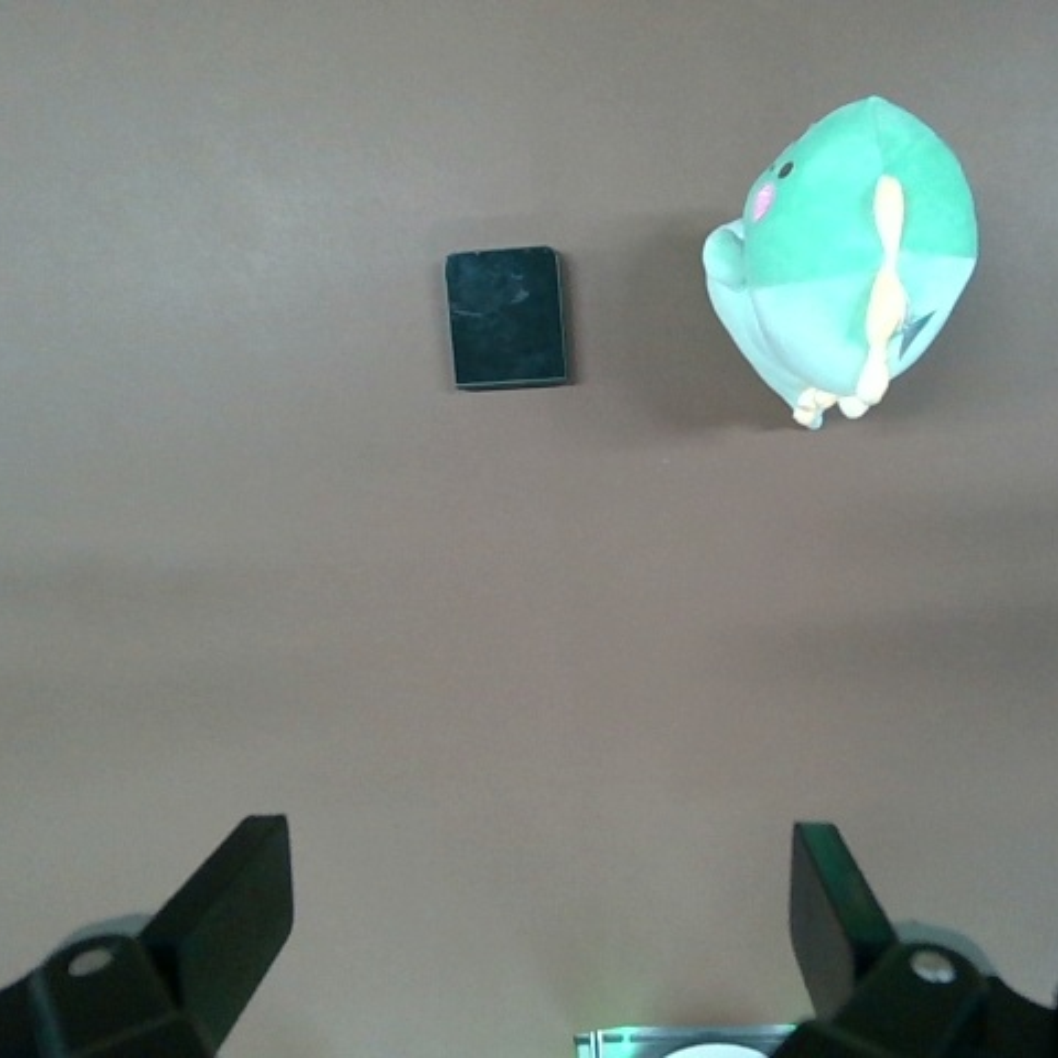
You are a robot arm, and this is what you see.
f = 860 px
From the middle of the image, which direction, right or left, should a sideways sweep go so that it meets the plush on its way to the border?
Right

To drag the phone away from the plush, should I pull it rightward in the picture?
No

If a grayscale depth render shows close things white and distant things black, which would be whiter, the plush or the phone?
The plush

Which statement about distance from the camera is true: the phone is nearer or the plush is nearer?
The plush is nearer

